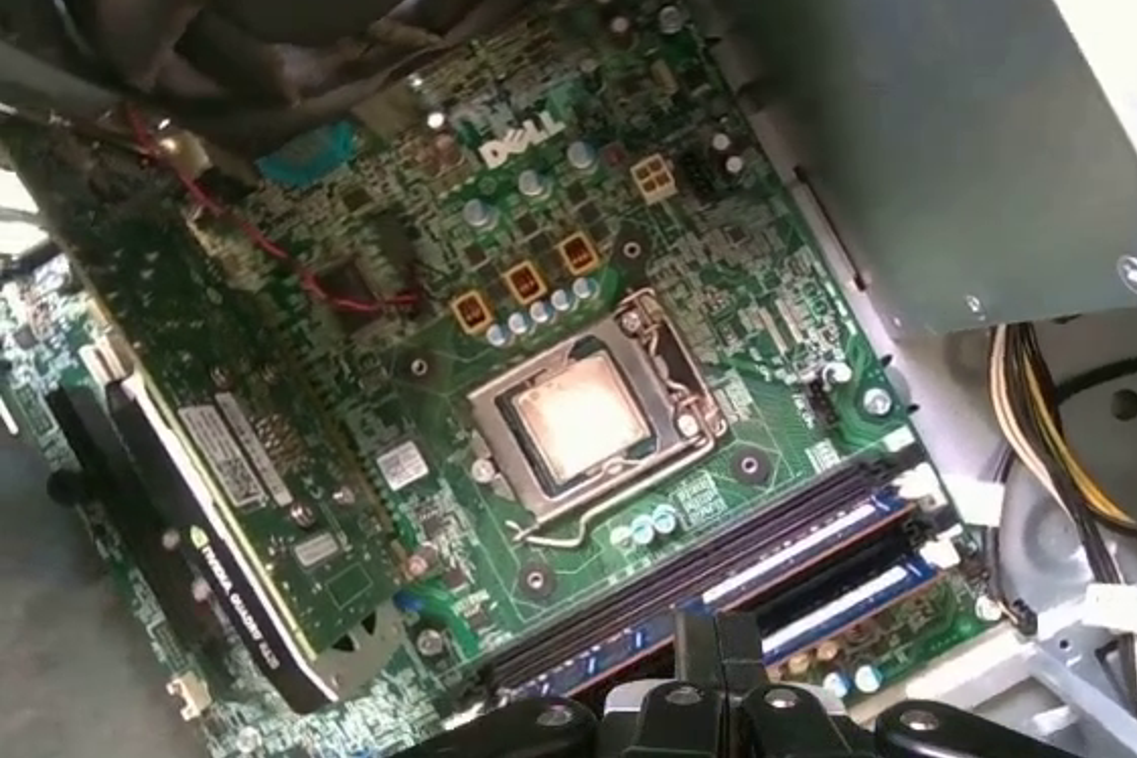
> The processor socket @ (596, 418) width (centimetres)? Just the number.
6.8
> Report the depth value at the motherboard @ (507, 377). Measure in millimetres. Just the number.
243
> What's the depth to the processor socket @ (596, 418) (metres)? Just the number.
0.241
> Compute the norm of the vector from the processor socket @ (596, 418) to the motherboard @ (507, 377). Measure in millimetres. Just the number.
30
